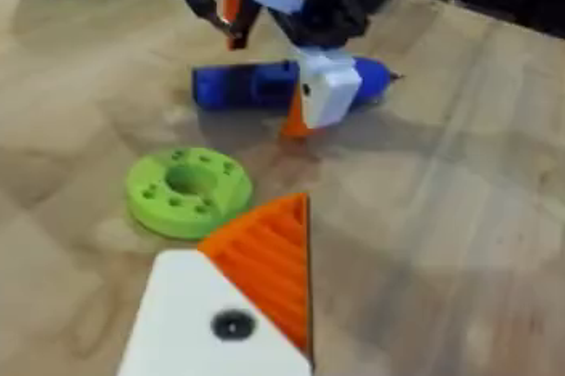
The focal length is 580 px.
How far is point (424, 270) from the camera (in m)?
0.42
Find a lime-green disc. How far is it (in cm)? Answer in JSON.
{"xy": [190, 183], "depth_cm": 43.8}
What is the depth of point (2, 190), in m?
0.41
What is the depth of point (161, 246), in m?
0.39
